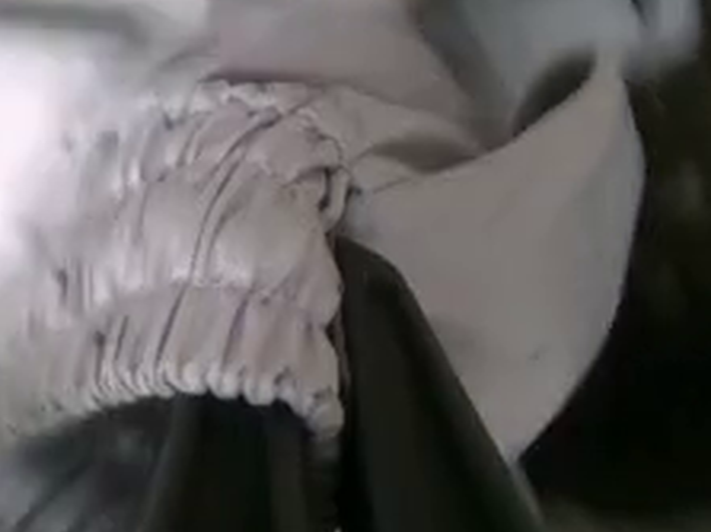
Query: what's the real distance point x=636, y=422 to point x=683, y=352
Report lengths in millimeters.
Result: Around 63 millimeters.
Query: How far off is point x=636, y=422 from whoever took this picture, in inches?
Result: It's 24.2 inches away.
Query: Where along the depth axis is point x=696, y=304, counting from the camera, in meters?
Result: Its depth is about 0.655 meters.
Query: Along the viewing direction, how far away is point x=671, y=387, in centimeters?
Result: It's about 63.5 centimeters away.
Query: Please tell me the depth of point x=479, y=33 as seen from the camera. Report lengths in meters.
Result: Point x=479, y=33 sits about 0.577 meters away.
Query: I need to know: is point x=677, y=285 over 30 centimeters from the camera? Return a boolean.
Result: True
